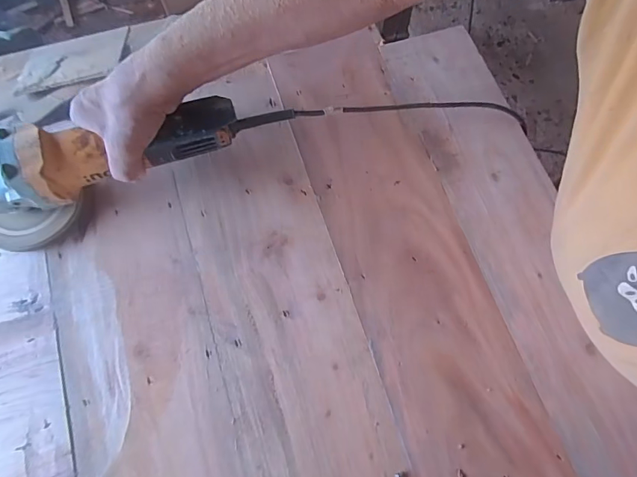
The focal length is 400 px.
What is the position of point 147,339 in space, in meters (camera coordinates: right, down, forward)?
(-0.180, 0.107, 0.440)

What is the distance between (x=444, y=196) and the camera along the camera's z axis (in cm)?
49.3

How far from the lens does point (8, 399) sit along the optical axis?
1.389ft

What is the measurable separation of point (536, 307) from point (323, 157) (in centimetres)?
30.7

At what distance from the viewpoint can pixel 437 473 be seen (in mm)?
395

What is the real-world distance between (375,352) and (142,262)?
0.912ft

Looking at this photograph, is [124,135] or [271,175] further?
[271,175]

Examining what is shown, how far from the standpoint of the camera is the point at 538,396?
0.416 metres

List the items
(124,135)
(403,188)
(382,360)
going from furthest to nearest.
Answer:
(403,188) → (382,360) → (124,135)

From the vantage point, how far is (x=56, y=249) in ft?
1.540

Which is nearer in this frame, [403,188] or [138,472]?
[138,472]

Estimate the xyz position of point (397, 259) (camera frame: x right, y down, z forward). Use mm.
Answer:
(92, 24, 464)

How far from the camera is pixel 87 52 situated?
0.612 metres

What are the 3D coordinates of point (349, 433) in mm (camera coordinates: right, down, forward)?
(32, 198, 408)

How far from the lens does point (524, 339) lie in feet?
1.429

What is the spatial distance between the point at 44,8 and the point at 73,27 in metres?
0.145

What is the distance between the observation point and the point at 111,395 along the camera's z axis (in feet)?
1.394

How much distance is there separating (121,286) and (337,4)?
1.179ft

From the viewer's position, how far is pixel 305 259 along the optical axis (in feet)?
1.526

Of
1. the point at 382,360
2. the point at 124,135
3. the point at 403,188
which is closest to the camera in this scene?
the point at 124,135

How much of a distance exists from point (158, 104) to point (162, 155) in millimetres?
65

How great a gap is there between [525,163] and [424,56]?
0.671 feet

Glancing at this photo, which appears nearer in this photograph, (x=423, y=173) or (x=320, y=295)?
(x=320, y=295)
